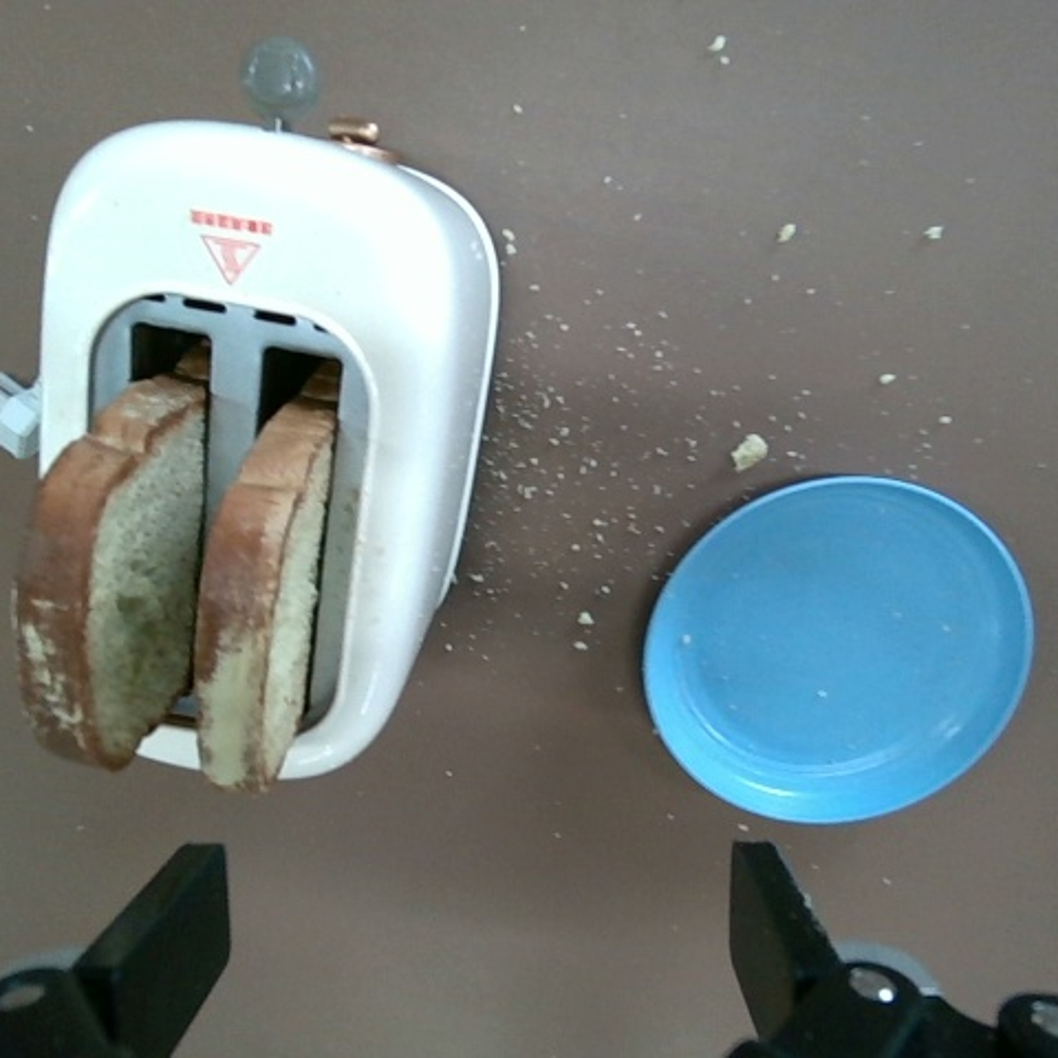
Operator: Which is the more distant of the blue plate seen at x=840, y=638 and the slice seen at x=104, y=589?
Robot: The blue plate, I'd say.
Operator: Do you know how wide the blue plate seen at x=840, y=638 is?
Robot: Roughly 197 millimeters.
